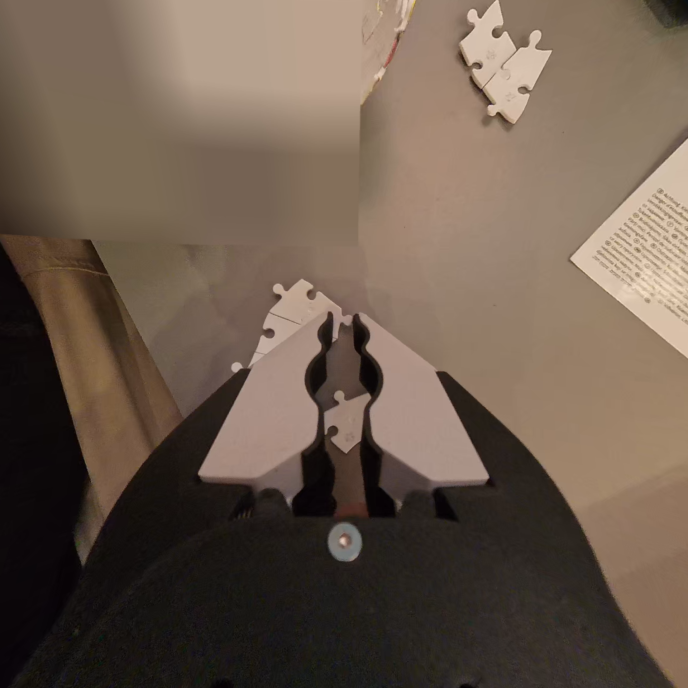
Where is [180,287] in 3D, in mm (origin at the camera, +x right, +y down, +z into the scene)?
(-94, -33, 167)

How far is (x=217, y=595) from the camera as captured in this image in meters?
0.043

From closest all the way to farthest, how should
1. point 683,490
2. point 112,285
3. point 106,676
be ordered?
point 106,676 → point 683,490 → point 112,285

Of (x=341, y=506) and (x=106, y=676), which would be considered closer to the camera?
(x=106, y=676)

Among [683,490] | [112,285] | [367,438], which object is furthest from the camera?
[112,285]

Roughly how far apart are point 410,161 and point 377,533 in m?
0.174

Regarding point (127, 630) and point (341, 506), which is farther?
point (341, 506)

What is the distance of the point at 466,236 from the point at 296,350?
4.50 inches

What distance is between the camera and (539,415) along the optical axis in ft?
0.486

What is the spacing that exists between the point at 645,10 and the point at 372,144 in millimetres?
155

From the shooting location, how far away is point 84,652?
38 mm

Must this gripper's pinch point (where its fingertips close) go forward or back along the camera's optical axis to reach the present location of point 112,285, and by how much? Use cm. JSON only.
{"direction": "forward", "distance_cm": 3.4}

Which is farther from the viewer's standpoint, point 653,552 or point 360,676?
point 653,552

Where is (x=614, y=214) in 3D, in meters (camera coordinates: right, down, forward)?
(0.139, -0.067, 0.149)

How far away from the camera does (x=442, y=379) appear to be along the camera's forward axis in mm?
92

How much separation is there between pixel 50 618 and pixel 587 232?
350 millimetres

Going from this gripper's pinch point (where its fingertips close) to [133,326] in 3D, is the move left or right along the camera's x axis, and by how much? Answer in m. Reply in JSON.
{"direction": "left", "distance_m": 0.133}

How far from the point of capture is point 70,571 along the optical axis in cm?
16.5

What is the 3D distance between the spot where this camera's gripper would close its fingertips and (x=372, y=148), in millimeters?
96

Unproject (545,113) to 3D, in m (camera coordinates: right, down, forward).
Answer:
(0.107, -0.122, 0.154)

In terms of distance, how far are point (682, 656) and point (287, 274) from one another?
27.0 centimetres

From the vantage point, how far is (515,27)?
0.513 ft

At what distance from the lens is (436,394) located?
0.282ft

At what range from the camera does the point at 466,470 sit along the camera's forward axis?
2.59 inches

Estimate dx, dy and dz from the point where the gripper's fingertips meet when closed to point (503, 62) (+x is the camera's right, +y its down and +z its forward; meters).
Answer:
(0.085, -0.136, 0.002)

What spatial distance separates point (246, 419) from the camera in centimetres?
7.7

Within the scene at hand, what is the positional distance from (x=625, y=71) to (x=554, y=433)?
19.2 centimetres
